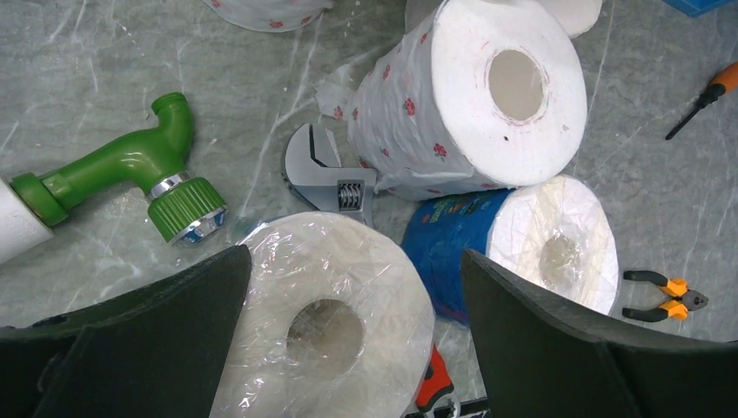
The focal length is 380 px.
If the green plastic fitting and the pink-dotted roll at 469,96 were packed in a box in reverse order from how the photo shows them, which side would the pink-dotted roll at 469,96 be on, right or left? left
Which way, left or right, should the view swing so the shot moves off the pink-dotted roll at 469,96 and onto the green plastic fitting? left
